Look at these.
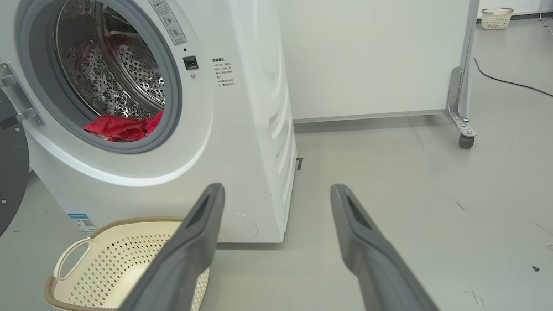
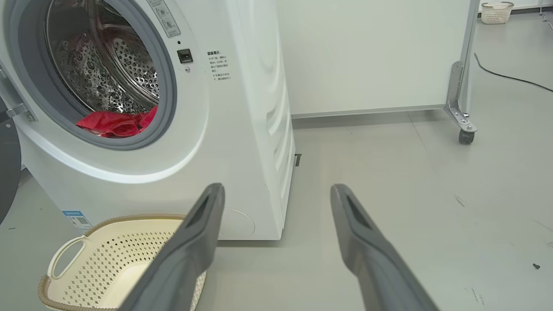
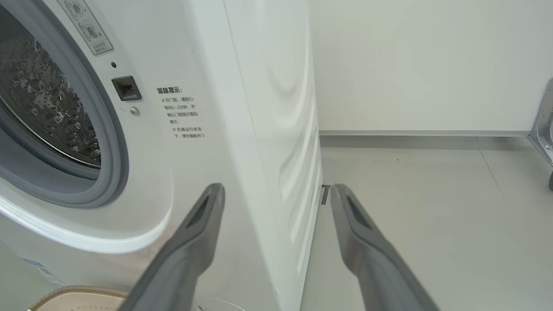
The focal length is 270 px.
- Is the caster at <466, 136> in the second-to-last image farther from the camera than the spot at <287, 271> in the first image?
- yes
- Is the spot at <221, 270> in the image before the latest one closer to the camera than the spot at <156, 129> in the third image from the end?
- no
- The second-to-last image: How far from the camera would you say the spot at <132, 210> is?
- 663 millimetres
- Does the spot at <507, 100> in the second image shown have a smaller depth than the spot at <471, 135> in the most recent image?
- no
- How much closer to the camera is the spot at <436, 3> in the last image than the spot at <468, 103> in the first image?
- 417 millimetres
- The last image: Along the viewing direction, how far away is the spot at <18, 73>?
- 408 millimetres
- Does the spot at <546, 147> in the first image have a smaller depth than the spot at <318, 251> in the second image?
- no
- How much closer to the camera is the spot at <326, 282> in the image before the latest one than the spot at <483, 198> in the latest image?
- 122 millimetres
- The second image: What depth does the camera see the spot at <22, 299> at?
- 636 millimetres
